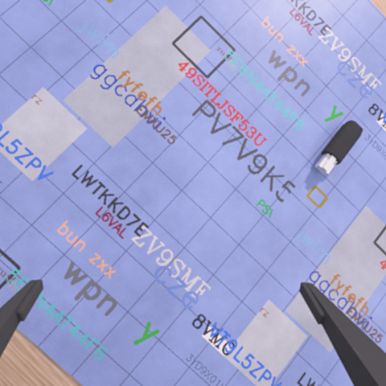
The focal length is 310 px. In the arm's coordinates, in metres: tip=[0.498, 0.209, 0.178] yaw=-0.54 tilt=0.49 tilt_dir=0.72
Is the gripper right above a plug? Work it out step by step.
Plug: at (339, 146)
Spot straight below the gripper: (145, 251)
Offset right in the picture ≈ 0.170 m
Offset up in the picture ≈ 0.092 m
Picture right, in the arm's axes = (cos(yaw), sin(yaw)) = (cos(-0.54), sin(-0.54)) = (0.858, -0.514)
Picture up, in the arm's axes = (-sin(yaw), cos(yaw)) = (0.514, 0.858)
Move = offset right × picture right + offset up × picture up = 0.170 × (0.858, -0.514) + 0.092 × (0.514, 0.858) = (0.193, -0.008) m
New position = tip + move = (0.498, 0.209) + (0.193, -0.008) = (0.691, 0.201) m
Distance to move = √(0.193² + (-0.008)²) = 0.193 m
Lined up (within 0.02 m)? 0.193 ≥ 0.02, so no
